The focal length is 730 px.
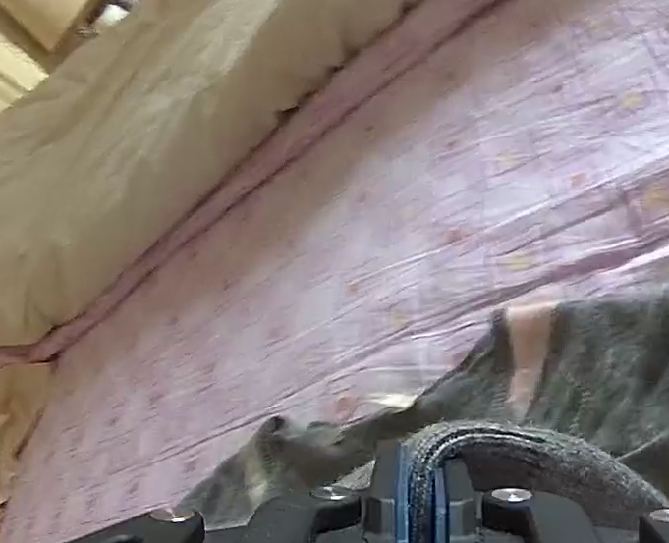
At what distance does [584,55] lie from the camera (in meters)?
0.41

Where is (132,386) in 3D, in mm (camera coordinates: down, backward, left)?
(104, -658, 189)

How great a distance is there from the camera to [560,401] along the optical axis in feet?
0.94

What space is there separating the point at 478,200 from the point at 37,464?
23.71 inches

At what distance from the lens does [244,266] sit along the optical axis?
608 mm

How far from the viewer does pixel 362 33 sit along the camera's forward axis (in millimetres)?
578

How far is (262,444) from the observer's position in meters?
0.42

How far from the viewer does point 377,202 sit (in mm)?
492

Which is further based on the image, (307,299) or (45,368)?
(45,368)

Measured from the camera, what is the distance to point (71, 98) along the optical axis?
1130 millimetres

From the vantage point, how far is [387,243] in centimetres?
45.6

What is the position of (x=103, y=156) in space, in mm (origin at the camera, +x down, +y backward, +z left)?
(-129, -796, 262)

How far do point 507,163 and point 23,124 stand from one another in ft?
3.16

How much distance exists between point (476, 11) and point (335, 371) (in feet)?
0.98

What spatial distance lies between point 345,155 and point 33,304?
0.49m

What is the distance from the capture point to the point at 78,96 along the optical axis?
3.612ft

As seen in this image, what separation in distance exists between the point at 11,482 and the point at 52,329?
19.8 centimetres

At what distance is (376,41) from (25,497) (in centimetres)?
60.6

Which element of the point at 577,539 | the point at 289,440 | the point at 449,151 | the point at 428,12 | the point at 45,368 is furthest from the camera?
the point at 45,368

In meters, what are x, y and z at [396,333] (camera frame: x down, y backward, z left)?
(0.034, -0.400, -0.034)

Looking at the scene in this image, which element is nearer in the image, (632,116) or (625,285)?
(625,285)

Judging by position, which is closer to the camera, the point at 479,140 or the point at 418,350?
the point at 418,350

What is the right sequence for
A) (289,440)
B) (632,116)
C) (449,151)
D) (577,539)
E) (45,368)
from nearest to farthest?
(577,539), (632,116), (289,440), (449,151), (45,368)
